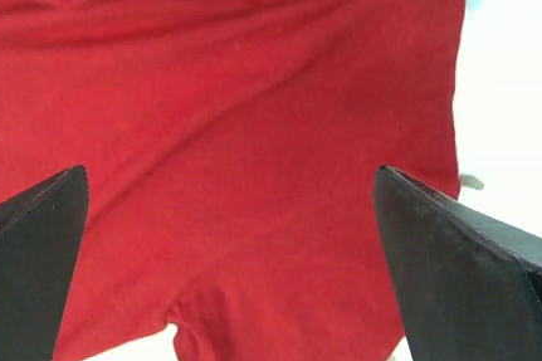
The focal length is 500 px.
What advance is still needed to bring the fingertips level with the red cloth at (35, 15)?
Around 16.2 centimetres to go.
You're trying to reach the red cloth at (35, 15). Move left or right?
Left, judging by the image.
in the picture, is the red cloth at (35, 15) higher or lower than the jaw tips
The red cloth at (35, 15) is higher in the picture.
